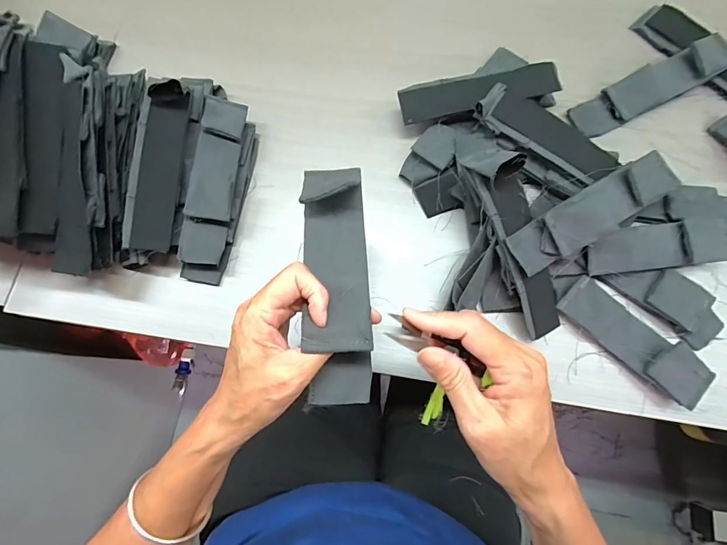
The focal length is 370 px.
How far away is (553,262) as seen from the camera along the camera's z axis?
1.253 feet

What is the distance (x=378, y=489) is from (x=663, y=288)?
0.361 meters

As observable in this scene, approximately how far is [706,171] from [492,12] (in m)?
0.386

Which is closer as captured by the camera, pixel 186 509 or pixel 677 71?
pixel 186 509

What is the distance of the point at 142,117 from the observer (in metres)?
0.397

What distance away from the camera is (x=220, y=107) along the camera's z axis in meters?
0.432

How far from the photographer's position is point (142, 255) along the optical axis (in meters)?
0.399

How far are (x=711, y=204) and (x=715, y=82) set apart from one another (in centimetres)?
17.5

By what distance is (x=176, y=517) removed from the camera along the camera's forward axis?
0.818ft

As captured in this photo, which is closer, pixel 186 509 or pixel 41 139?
pixel 186 509

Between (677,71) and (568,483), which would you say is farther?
(677,71)

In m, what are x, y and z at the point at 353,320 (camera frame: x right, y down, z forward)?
(-0.007, 0.031, 0.246)

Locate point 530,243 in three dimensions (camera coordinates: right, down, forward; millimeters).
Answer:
(166, -29, 372)

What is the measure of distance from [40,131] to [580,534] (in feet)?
1.829

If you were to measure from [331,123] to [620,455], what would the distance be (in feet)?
3.831

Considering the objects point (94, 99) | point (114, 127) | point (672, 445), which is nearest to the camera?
point (94, 99)

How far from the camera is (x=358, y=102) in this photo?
0.498 meters

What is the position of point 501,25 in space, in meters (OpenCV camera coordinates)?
(0.216, -0.386, 0.585)

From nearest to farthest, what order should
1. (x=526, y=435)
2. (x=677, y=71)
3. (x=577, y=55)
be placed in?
1. (x=526, y=435)
2. (x=677, y=71)
3. (x=577, y=55)

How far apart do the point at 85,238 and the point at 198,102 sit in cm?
19.5

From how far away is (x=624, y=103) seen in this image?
0.444m

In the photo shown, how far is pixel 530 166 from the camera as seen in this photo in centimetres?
42.8

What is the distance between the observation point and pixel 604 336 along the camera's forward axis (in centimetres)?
38.0
